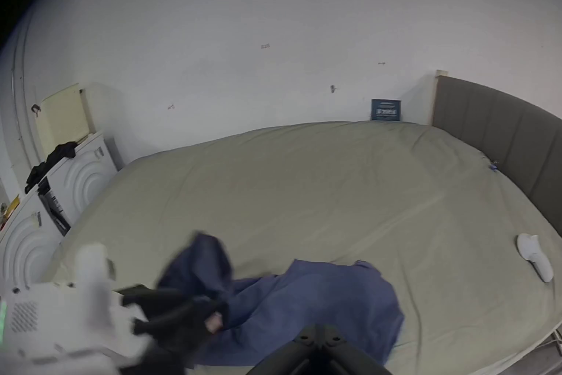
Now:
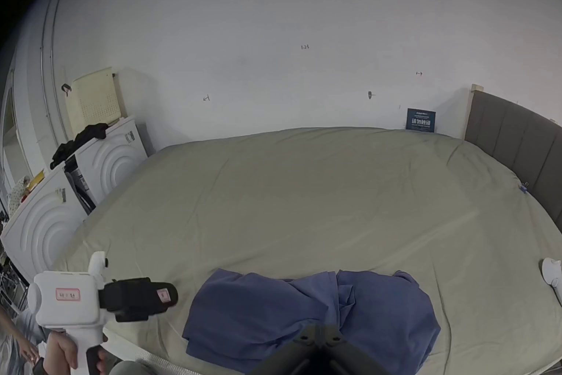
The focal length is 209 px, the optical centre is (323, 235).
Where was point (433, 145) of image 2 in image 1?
[399, 133]
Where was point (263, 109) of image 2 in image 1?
[227, 113]
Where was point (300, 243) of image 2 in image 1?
[261, 242]
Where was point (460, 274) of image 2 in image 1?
[427, 258]
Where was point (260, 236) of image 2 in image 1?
[222, 239]
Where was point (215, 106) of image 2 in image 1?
[180, 113]
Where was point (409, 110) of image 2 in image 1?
[373, 101]
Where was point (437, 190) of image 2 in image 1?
[402, 176]
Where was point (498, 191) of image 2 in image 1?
[466, 173]
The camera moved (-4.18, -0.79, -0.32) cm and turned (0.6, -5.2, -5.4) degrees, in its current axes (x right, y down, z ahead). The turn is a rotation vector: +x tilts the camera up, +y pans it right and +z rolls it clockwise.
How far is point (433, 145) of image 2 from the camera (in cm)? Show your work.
Match in image 1: (399, 133)
Lens distortion: too large to triangulate
Depth by eye ≈ 81.0 cm
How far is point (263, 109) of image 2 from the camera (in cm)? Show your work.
Match in image 1: (227, 113)
Lens distortion: too large to triangulate
Depth by eye ≈ 104.6 cm
